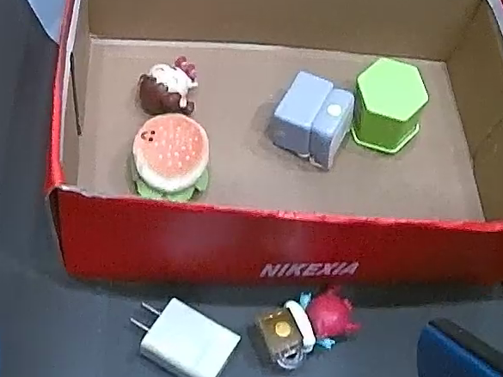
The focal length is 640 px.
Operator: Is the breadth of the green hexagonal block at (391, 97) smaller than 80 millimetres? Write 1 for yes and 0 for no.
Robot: 1
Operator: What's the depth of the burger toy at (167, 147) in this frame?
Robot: Its depth is about 40.7 centimetres.
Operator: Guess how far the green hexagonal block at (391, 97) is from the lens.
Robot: Roughly 43.2 centimetres from the viewpoint.
